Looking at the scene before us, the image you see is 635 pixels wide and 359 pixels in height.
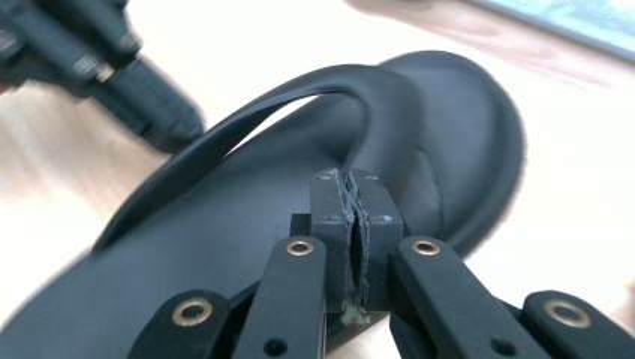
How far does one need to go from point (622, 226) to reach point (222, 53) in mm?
259

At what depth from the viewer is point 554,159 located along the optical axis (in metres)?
0.169

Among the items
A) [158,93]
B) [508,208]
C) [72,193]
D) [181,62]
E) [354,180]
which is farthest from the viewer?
[181,62]

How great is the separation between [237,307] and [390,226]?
38mm

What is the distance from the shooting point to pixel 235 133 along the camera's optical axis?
14.7 centimetres

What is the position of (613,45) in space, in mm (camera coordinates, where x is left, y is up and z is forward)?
(-172, 78, 188)

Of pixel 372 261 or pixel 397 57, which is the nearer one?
pixel 372 261

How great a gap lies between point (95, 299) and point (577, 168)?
25.5 cm

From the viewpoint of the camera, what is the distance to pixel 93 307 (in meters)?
0.163

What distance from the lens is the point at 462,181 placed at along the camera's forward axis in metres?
0.165

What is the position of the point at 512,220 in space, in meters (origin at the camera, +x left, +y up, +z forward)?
(-0.096, -0.020, 0.158)

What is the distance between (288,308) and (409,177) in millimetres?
122

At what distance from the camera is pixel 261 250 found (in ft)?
0.532

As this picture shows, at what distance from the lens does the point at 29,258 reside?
0.624 ft

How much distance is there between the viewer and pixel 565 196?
0.160 metres

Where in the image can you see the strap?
(300, 96)

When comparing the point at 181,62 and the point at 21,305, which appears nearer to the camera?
the point at 21,305

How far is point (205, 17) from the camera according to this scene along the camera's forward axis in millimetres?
264
